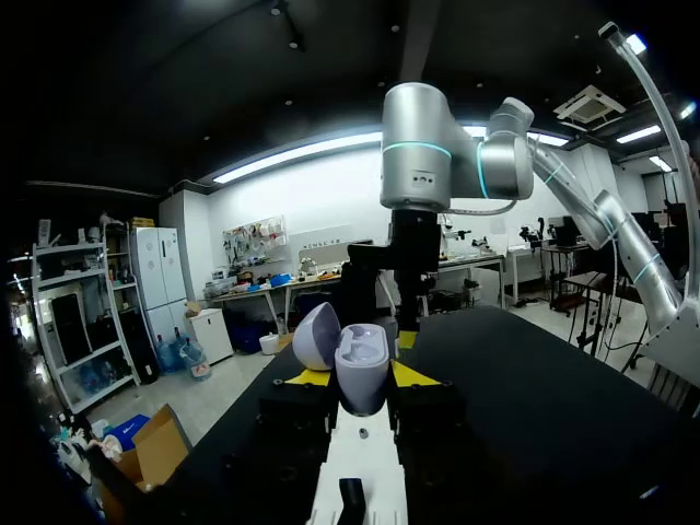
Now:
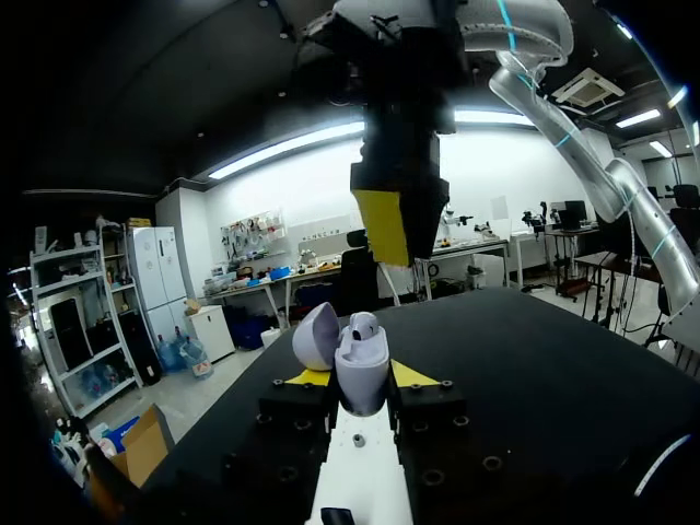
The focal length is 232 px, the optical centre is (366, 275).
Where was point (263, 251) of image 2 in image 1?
[263, 257]
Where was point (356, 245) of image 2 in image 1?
[355, 256]
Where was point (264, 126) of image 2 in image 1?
[270, 133]
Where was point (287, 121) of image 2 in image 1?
[292, 130]
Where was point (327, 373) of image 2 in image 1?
on the gripper
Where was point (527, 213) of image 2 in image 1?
[525, 229]
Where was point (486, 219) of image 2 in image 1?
[483, 234]
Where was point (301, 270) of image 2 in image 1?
[301, 278]
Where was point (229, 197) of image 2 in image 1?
[232, 202]
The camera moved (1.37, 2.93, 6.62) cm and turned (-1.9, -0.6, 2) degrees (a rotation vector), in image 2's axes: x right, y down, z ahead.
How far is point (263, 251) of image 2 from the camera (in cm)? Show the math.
Match in image 1: (263, 257)
Lens distortion: too large to triangulate
Estimated depth: about 314.4 cm
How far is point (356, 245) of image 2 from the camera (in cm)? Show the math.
Match in image 1: (355, 256)
Lens distortion: small
Without the rotation = (355, 256) rotated by (1.9, 0.6, -2) degrees = (357, 249)
Parallax in y = 249 - 245 = 4 px, too small to triangulate
Estimated depth: about 206.2 cm
